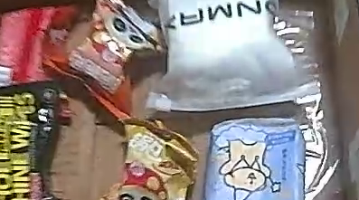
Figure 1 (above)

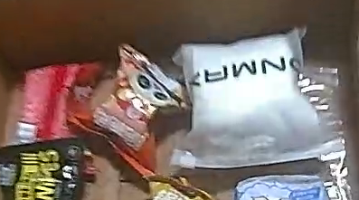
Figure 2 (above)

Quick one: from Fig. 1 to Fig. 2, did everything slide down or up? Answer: down
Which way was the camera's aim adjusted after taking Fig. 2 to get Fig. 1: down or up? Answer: down
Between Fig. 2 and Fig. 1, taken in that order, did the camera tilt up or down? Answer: down
